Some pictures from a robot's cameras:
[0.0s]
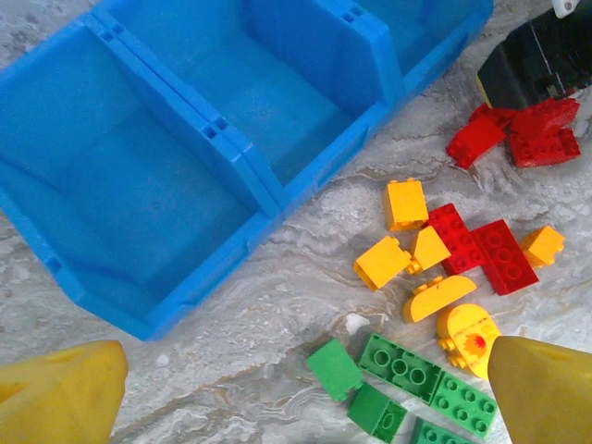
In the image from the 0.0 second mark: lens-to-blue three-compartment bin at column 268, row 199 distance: 29.7 centimetres
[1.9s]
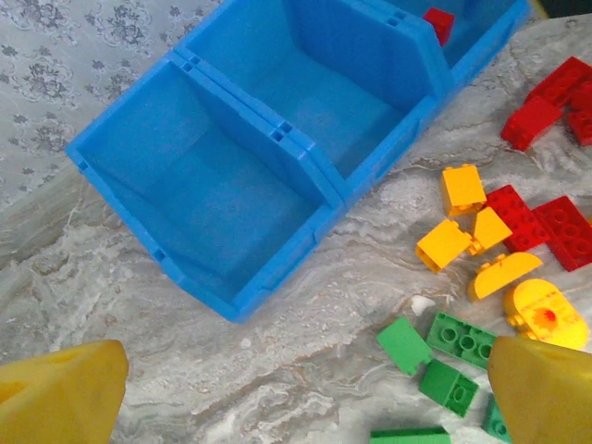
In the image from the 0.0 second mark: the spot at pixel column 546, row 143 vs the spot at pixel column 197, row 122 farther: the spot at pixel column 546, row 143
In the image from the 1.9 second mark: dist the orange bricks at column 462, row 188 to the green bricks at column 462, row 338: 13.9 centimetres
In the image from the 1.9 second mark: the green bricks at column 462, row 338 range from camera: 32.1 centimetres
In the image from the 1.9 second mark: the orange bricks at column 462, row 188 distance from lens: 34.8 centimetres
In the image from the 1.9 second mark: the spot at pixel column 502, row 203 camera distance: 34.5 centimetres
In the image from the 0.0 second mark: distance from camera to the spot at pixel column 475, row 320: 30.1 centimetres
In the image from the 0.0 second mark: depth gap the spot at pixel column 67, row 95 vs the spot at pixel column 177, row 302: 4.9 centimetres
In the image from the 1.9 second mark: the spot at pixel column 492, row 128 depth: 39.6 centimetres
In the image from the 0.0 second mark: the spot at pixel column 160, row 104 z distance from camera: 31.0 centimetres
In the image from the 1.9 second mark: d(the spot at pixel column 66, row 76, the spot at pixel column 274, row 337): 39.5 centimetres
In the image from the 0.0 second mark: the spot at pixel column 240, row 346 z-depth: 33.1 centimetres
